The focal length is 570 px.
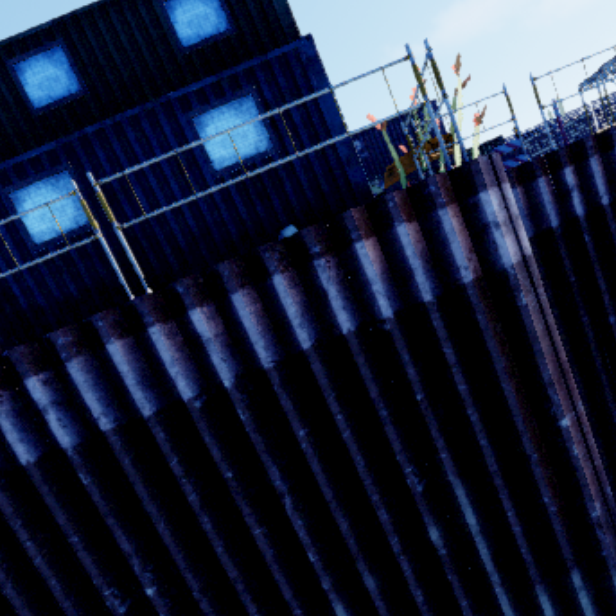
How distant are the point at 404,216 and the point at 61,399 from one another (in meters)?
4.45

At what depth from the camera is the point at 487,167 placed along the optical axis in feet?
21.3

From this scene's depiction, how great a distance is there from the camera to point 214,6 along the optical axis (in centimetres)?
1154

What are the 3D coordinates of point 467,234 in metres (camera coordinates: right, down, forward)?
(1.86, -0.82, 6.61)

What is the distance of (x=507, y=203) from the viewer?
656cm

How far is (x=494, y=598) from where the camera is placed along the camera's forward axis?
674 centimetres

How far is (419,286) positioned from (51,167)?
5855 millimetres

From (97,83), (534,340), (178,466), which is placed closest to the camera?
(534,340)

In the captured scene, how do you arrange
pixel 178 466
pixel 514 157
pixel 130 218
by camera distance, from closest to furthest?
pixel 178 466, pixel 130 218, pixel 514 157

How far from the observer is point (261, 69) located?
9.07 metres

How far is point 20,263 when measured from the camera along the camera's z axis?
954 cm

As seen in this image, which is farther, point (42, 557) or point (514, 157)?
point (514, 157)

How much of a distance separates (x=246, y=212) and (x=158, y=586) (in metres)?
5.36

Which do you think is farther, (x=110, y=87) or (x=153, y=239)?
(x=110, y=87)

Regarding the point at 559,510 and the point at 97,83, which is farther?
the point at 97,83

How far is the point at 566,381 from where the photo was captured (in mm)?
6603

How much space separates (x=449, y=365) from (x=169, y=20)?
848 centimetres

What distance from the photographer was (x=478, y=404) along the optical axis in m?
6.64

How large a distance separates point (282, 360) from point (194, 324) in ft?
3.42

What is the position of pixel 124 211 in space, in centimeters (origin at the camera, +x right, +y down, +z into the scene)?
(-258, -132, 937)

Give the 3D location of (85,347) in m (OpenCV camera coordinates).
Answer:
(-2.46, 0.52, 7.07)

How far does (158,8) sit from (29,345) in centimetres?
720

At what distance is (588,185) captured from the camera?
1024 cm
